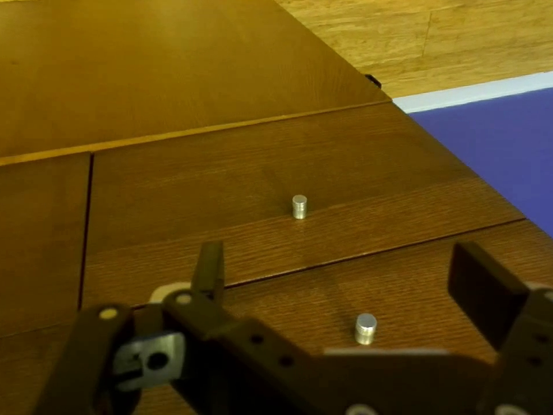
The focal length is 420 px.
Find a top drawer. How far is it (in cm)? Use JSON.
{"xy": [186, 191], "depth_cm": 38.9}
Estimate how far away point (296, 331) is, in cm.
26.8
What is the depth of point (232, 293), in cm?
29.3
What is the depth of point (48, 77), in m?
0.608
